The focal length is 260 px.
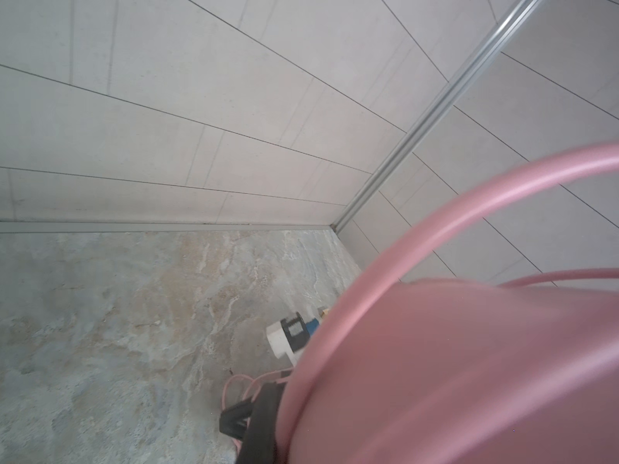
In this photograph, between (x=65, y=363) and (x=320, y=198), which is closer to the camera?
(x=65, y=363)

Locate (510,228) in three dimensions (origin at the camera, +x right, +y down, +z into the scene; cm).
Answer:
(45.0, -0.4, 65.4)

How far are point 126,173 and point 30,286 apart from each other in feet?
0.643

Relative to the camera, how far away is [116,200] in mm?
414

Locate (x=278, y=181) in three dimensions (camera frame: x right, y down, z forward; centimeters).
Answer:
(-7.9, -11.0, 62.4)

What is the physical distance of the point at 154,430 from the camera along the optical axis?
0.272 meters

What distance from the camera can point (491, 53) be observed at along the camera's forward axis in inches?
26.38

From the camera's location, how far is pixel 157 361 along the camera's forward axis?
0.318 m

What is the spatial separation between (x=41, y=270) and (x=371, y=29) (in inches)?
24.16

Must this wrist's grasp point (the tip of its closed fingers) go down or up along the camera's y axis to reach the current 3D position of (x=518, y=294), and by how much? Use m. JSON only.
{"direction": "up", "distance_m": 0.041}

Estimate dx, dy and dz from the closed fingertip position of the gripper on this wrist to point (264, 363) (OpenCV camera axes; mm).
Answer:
(-63, 148, 323)

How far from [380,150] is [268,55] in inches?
17.69

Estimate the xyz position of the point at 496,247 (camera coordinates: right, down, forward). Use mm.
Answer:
(433, 37, 669)

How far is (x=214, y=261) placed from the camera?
0.488 metres

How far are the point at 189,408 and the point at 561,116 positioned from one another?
2.745 ft

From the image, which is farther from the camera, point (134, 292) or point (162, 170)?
point (162, 170)

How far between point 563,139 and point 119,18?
78.8 centimetres

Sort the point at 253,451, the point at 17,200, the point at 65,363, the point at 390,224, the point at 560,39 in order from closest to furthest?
the point at 253,451 < the point at 65,363 < the point at 17,200 < the point at 560,39 < the point at 390,224

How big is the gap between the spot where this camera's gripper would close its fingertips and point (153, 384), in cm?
30.8

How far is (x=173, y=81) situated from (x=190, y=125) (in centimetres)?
6.7

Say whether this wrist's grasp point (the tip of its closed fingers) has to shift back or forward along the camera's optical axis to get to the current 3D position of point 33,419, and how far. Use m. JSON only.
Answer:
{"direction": "forward", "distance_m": 0.128}

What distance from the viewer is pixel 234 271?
50.3cm

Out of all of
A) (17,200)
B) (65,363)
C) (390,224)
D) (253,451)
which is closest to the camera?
(253,451)

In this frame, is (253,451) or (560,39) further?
(560,39)

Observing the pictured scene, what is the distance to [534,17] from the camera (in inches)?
24.93

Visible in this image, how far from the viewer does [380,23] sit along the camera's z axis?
47.8cm

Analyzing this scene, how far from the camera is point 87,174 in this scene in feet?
1.181
